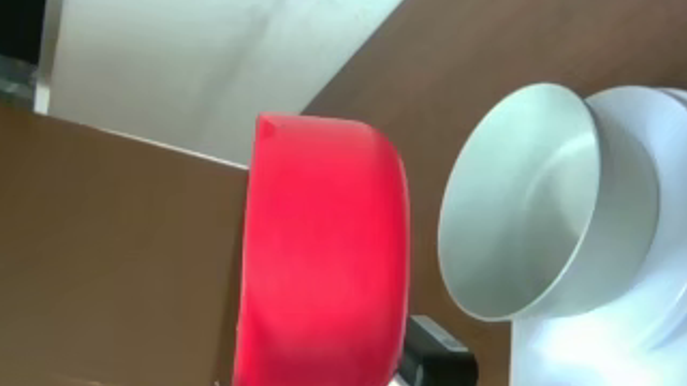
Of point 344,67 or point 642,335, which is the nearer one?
point 642,335

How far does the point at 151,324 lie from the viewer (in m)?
1.060

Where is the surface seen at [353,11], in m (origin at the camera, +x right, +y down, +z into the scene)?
(0.008, -0.211, 0.815)

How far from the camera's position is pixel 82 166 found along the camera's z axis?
1.103 metres

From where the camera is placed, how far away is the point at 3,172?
1.045 meters

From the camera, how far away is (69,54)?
950mm

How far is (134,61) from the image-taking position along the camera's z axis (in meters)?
0.945

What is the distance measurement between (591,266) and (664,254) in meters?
0.036

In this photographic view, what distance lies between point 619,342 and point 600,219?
0.072m

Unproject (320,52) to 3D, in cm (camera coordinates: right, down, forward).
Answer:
(-3.1, -17.9, 88.9)

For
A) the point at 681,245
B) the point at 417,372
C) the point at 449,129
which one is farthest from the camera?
the point at 449,129

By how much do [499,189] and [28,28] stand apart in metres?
0.908

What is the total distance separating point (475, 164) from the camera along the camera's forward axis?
40.8cm

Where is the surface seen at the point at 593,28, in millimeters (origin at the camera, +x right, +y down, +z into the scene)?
(159, -107, 476)

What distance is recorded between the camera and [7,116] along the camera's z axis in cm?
108.0

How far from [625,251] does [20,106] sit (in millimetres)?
1029

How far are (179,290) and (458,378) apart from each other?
35.80 inches

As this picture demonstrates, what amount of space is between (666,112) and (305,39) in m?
0.577

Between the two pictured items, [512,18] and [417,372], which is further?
[512,18]

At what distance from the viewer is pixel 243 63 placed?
36.42 inches

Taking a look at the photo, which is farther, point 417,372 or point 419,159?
point 419,159

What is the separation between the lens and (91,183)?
3.605ft

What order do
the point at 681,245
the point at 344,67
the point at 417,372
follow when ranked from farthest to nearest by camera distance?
the point at 344,67
the point at 681,245
the point at 417,372
